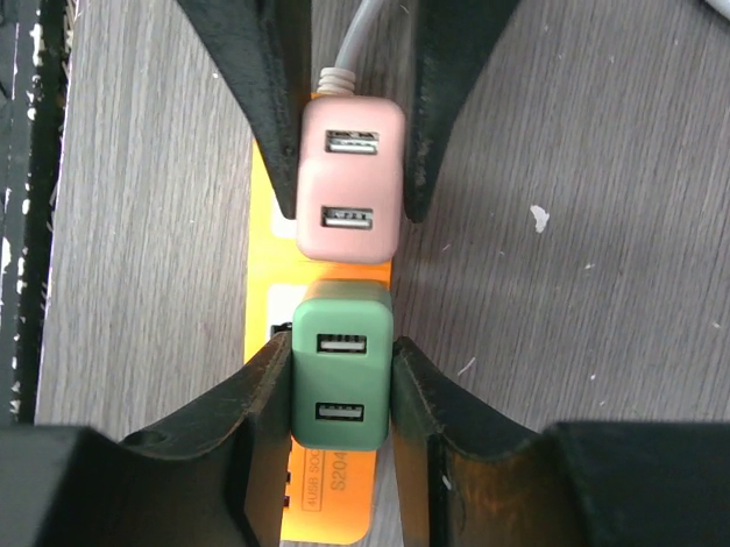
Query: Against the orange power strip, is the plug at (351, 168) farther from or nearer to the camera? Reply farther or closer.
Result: Closer
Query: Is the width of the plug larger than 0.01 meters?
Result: Yes
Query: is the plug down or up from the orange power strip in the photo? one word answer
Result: Up
